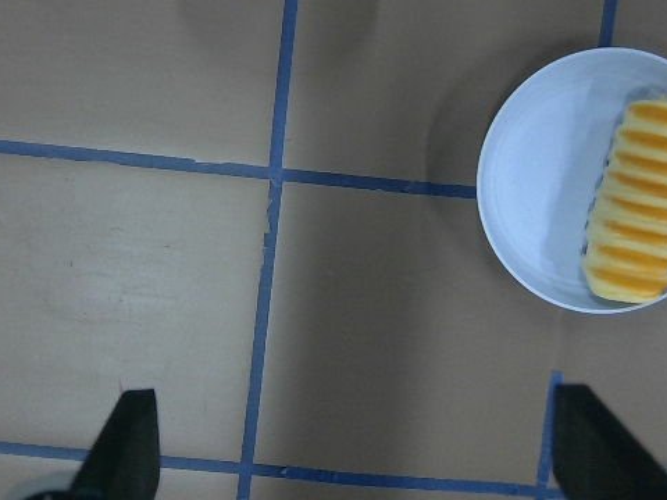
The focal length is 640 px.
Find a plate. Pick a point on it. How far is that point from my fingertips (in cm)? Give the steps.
Where the fingertips would meet: pixel (351, 400), depth ≈ 16.0 cm
Plate: pixel (545, 146), depth ≈ 49.9 cm
Ahead = object depth - fingertip depth = 49.9 - 16.0 = 33.9 cm
Right of the fingertips ≈ 17.7 cm
Down from the fingertips ≈ -7.5 cm
Distance = √(ahead² + right² + down²) = √(33.9² + 17.7² + (-7.5)²) = 39.0 cm
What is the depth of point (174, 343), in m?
0.508
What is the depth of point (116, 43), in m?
0.488
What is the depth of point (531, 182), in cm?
50.1
